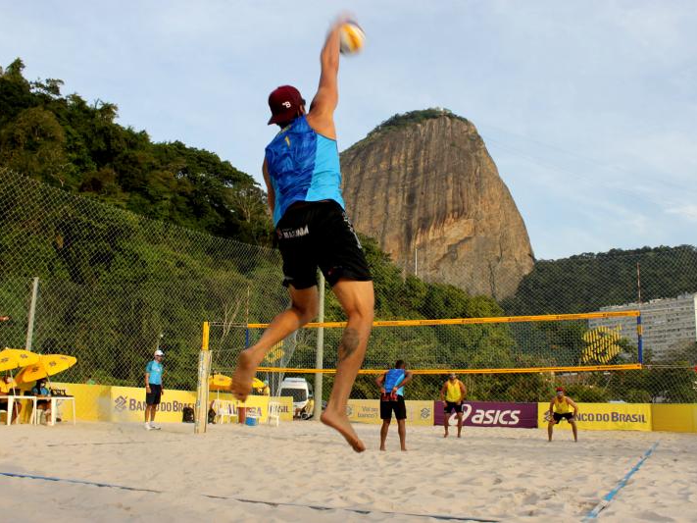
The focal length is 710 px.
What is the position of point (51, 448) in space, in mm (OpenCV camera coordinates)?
(-2873, 1811, 6910)

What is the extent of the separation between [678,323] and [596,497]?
11104 mm

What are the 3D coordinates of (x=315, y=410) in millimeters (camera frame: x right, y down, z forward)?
(-821, 3678, 17544)

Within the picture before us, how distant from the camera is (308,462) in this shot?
259 inches

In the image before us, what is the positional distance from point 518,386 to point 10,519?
2102 centimetres

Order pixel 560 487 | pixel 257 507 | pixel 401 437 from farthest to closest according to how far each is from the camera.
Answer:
pixel 401 437
pixel 560 487
pixel 257 507

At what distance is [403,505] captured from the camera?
4109mm

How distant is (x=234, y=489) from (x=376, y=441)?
6483 mm

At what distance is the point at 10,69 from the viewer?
32.8m

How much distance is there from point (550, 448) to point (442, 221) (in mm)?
57712

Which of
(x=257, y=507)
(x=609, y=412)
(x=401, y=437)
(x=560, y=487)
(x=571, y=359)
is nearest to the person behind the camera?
(x=257, y=507)

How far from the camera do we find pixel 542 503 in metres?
4.26

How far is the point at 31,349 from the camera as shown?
38.0 ft

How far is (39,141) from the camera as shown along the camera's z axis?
26670 millimetres

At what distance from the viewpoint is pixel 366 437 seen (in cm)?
1179

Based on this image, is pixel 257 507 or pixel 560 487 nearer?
pixel 257 507

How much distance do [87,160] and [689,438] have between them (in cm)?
2611

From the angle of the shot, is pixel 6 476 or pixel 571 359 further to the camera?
pixel 571 359

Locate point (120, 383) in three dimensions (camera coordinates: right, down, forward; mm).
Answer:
(-4694, 2499, 14665)

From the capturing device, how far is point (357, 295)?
8.43 ft

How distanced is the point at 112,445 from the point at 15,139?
21.7 meters

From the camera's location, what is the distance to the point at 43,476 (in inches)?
188
